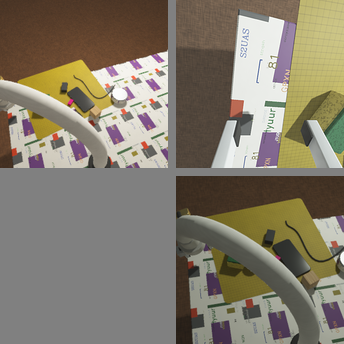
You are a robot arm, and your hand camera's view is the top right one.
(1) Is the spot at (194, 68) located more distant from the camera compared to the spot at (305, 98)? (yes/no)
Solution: Yes.
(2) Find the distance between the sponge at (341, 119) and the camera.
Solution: 13.8 cm.
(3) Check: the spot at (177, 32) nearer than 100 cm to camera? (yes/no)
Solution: Yes.
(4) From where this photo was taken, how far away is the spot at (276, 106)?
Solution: 16.3 cm.
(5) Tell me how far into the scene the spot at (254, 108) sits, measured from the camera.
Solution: 15.9 cm.
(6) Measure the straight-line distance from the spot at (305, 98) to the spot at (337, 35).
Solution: 10.6 cm.
